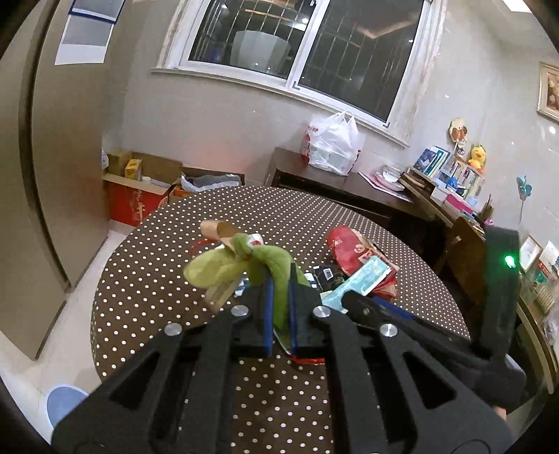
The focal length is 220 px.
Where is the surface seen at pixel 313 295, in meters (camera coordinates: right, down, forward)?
(0.014, 0.034, 0.089)

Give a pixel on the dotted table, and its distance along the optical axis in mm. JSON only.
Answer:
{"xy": [147, 279], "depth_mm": 178}

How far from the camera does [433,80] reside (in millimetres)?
912

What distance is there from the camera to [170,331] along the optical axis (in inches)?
2.44

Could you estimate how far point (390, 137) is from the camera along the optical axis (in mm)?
1105

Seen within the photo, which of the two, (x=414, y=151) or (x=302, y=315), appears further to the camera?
(x=414, y=151)

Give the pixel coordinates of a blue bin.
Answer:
(63,402)

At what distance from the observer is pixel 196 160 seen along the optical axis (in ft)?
3.75

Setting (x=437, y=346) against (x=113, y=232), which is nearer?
(x=437, y=346)

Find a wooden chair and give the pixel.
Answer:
(465, 258)

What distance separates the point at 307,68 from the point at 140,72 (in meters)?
0.97

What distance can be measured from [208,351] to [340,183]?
931 mm

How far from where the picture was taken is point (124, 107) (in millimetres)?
915

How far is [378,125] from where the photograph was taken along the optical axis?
45.79 inches

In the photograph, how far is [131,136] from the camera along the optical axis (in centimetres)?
101.6

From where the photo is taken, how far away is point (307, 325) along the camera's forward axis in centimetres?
7.2

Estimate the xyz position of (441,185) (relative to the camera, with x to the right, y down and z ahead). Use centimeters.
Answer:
(91.2, -18.0, 96.7)

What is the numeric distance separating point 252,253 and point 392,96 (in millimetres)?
1452

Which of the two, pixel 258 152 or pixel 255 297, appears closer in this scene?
pixel 255 297

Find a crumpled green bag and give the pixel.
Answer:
(241,265)

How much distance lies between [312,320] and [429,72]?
155.3 cm
